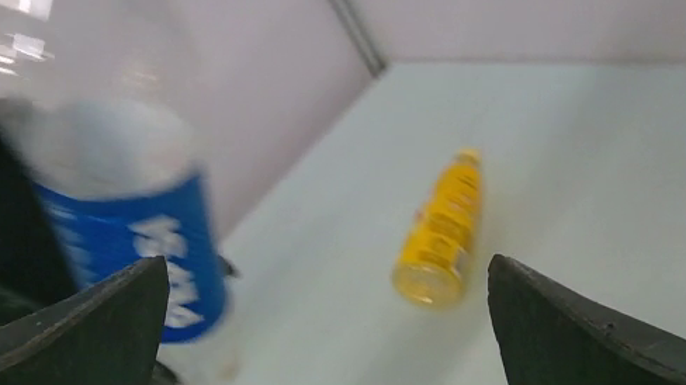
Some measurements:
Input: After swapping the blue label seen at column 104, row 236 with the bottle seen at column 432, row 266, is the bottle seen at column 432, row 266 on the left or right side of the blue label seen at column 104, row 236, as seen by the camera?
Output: left
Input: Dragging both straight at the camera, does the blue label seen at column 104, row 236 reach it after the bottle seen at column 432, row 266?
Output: no
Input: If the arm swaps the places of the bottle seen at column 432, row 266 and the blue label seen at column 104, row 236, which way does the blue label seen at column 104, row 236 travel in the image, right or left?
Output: right
